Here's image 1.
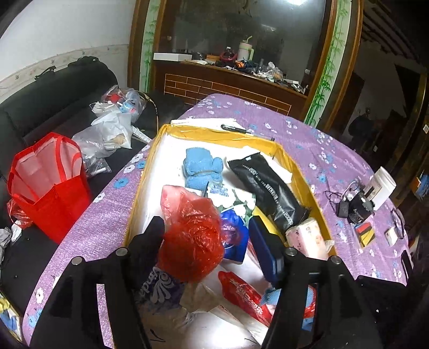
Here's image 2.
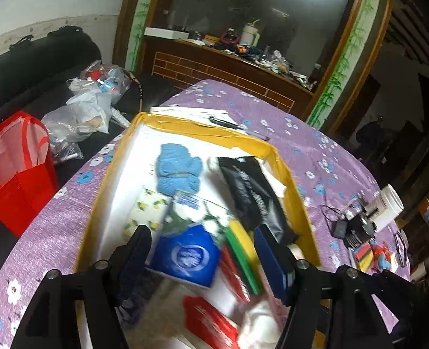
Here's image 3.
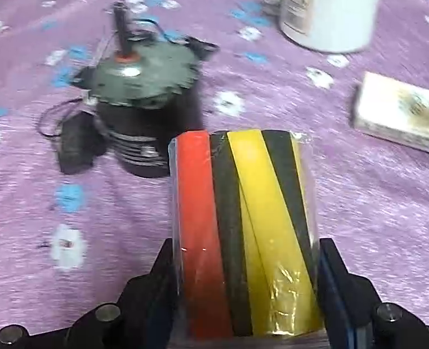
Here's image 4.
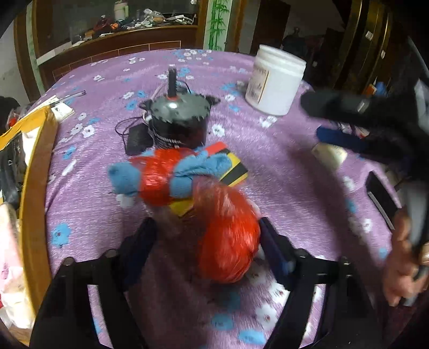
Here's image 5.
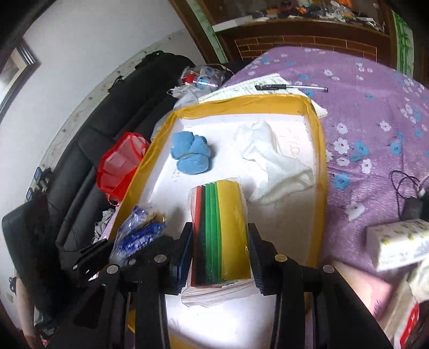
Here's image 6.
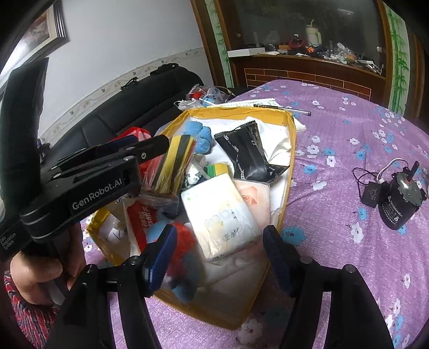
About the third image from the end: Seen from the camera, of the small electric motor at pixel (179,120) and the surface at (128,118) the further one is the surface at (128,118).
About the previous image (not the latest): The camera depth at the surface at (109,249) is 14.8 cm.
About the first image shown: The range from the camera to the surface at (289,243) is 15.6 cm.
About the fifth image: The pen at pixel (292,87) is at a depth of 25.5 cm.
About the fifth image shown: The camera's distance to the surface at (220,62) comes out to 131.7 cm.
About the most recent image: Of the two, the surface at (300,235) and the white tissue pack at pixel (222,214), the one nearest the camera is the white tissue pack at pixel (222,214).
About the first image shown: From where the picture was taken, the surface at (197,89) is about 112.0 cm away.
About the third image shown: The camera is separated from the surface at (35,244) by 16.5 cm.
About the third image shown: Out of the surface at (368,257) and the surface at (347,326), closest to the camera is the surface at (347,326).
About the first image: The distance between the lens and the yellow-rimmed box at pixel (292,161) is 26.5 cm.
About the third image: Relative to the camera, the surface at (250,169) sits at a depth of 12.4 cm.
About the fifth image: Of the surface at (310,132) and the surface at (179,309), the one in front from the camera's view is the surface at (179,309).
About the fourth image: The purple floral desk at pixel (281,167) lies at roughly 18.3 cm from the camera.
